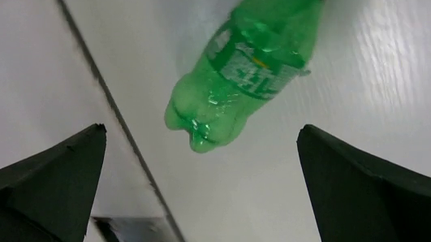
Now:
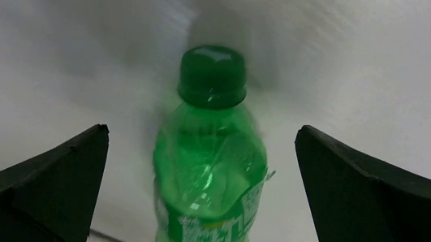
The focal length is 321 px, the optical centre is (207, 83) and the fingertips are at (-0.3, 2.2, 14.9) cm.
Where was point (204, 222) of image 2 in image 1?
[255, 55]
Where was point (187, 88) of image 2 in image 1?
out of view
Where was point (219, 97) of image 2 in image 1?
out of view
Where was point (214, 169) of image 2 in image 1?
[286, 24]
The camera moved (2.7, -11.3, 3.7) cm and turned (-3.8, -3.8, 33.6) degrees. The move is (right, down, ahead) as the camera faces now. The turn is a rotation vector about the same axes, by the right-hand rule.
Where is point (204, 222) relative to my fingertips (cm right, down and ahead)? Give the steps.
Match in image 1: (255, 55)
Lens distortion: small
Without the rotation = (255, 55) rotated by (3.8, 3.8, -33.6) degrees = (246, 6)
Parallax in y = 6 − 222 = -216 px
Pixels from centre = 6 − 83 = -77 px
Depth = (focal length × move down − pixels from centre × move ahead) / parallax = (321 × (-11.3) − (-77) × 3.7) / (-216) = (-3627.3 − (-284.9)) / (-216) = -3342.4 / (-216) = 15.5 cm
Right of the camera = (x − centre x) × depth / focal length = (204 − 207) × 15.5 / 321 = -0.1 cm
Down from the camera = (y − centre y) × depth / focal length = (222 − 83) × 15.5 / 321 = 6.7 cm
Offset = (right, down, depth) − fingertips = (-0.1, 6.7, 15.5) − (-0.3, 2.2, 14.9) = (0.2, 4.5, 0.6) cm
Between the fingers? no
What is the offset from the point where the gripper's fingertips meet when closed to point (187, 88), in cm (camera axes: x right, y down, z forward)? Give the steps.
Match in image 1: out of view, so can't triangulate
Depth ≈ 14.4 cm
Right of the camera = (x − centre x) × depth / focal length = (187 − 207) × 14.4 / 321 = -0.9 cm
Down from the camera = (y − centre y) × depth / focal length = (88 − 83) × 14.4 / 321 = 0.2 cm
Offset = (right, down, depth) − fingertips = (-0.9, 0.2, 14.4) − (-0.3, 2.2, 14.9) = (-0.6, -2.0, -0.5) cm
Between the fingers? maybe
